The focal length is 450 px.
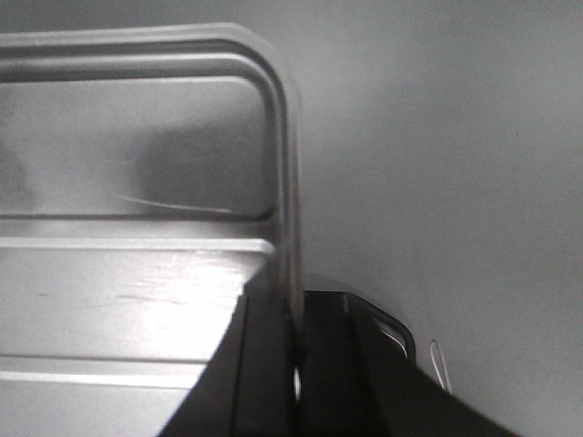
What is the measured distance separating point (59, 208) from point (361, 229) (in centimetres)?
91.5

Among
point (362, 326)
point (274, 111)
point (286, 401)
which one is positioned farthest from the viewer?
point (274, 111)

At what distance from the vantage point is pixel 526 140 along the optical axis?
934mm

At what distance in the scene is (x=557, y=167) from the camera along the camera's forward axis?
933 millimetres

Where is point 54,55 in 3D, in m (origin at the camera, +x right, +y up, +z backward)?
(-0.066, 0.041, -0.127)

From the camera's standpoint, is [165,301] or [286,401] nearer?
[286,401]

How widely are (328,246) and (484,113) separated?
44.3cm

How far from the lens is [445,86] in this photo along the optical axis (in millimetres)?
944

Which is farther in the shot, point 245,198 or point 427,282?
point 427,282

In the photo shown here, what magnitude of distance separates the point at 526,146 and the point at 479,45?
23.3cm

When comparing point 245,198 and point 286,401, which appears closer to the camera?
point 286,401

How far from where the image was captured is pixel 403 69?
938 millimetres

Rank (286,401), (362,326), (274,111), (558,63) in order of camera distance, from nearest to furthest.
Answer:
(286,401) → (362,326) → (274,111) → (558,63)

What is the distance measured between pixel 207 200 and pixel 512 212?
3.052 feet

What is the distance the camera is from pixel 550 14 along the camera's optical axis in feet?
3.02

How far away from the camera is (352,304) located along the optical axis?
0.11m

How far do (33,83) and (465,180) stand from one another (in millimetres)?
899

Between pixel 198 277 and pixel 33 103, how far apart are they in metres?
0.07

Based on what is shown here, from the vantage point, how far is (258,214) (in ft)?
0.44

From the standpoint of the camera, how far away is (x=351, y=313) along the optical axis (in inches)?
3.96

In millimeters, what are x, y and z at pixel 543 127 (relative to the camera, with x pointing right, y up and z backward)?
(529, 159, -951)

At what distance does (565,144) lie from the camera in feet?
3.06

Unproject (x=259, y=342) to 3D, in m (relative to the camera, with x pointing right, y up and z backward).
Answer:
(-0.006, -0.028, -0.090)
